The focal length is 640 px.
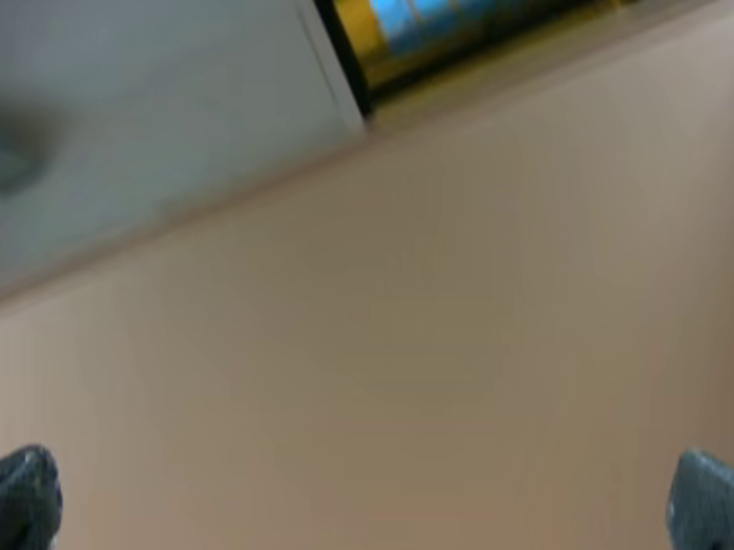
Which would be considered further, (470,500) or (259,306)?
(259,306)

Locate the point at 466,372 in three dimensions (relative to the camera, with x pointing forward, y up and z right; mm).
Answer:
(687, -104, 107)

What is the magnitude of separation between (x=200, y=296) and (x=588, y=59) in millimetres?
529

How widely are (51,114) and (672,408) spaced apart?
307.2 cm

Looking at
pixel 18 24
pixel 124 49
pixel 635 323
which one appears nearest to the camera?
pixel 635 323

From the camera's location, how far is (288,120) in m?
2.742

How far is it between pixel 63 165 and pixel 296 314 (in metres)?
2.654

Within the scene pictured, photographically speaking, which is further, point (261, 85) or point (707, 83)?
point (261, 85)

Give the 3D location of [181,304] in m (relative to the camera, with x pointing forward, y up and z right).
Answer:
(0.776, -0.035, -0.227)

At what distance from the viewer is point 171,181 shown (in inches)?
111.67

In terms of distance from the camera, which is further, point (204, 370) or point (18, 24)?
point (18, 24)

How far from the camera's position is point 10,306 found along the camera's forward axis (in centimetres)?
83.8

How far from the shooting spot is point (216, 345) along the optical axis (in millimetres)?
757

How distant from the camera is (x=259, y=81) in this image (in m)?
2.789

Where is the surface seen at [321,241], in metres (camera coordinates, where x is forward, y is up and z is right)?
(0.745, 0.040, -0.053)

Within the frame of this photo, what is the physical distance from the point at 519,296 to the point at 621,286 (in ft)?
0.343

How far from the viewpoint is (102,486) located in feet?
2.501

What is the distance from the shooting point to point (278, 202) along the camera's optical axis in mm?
766

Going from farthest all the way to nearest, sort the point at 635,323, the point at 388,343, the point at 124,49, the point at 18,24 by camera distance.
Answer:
1. the point at 124,49
2. the point at 18,24
3. the point at 388,343
4. the point at 635,323

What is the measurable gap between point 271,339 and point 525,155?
1.174ft

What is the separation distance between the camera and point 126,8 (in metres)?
2.593

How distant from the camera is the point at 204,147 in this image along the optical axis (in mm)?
2818

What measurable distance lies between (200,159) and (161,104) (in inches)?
13.60
